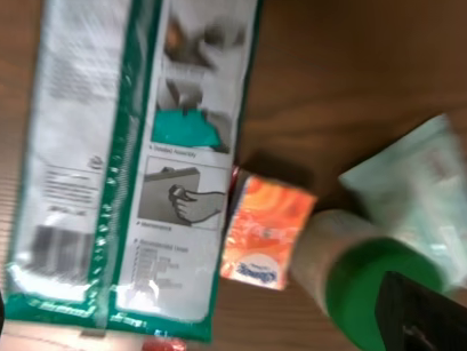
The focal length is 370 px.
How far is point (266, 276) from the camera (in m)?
0.257
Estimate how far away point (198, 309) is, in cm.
24.0
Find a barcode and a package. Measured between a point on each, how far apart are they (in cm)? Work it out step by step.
Barcode: pixel (63, 245), depth ≈ 23.1 cm
Package: pixel (146, 50), depth ≈ 22.6 cm
Gap across the image ≈ 13.1 cm
Depth gap = 23.1 - 22.6 = 0.5 cm
Total distance = √(gap across the image² + depth gap²) = √(13.1² + 0.5²) = 13.1 cm
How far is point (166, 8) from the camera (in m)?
0.224
